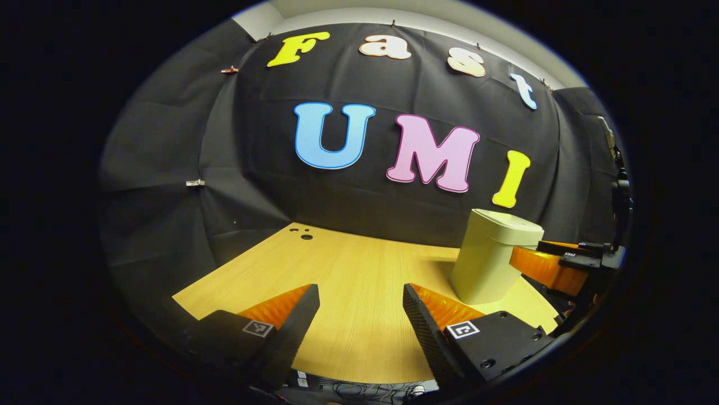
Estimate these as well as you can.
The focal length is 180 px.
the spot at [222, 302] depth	27.9 centimeters
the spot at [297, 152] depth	69.5 centimeters
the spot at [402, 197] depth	73.9 centimeters
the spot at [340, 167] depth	70.9 centimeters
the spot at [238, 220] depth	75.5 centimeters
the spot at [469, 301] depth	39.1 centimeters
